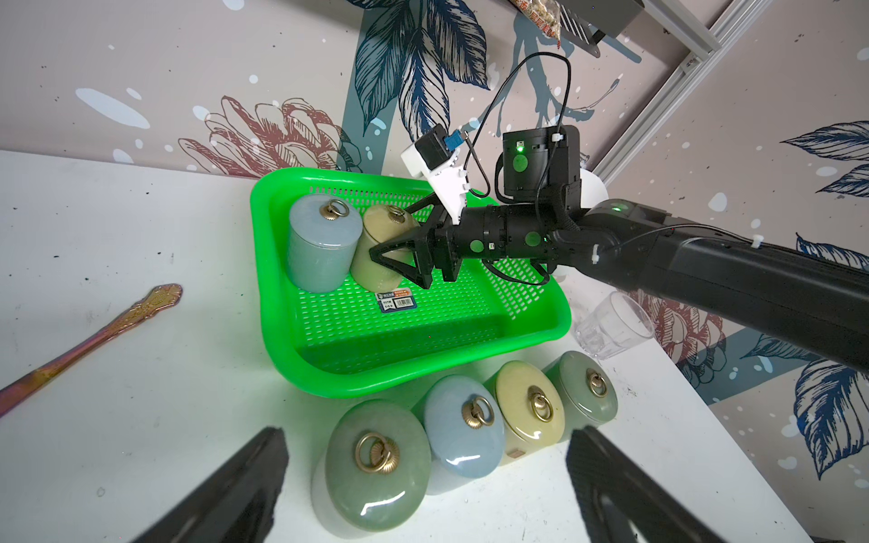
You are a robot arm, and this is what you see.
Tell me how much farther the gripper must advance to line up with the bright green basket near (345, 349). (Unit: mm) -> 212
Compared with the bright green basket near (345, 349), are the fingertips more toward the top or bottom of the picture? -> bottom
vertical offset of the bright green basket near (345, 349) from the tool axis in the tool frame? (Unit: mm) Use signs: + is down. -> 153
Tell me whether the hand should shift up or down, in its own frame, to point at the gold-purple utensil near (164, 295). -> down
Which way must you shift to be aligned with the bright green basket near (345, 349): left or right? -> left
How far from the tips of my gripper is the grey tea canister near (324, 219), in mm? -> 283
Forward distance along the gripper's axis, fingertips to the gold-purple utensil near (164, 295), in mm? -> 203
